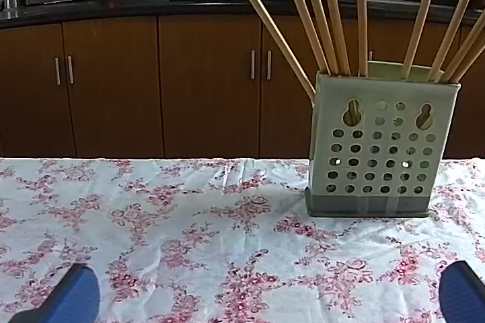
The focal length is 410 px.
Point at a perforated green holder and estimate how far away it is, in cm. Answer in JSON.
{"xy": [375, 165], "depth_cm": 38.7}
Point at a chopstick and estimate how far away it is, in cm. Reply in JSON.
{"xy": [256, 5], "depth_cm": 31.0}
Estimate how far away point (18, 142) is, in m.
1.543
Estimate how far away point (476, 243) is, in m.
0.365
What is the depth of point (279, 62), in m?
1.507
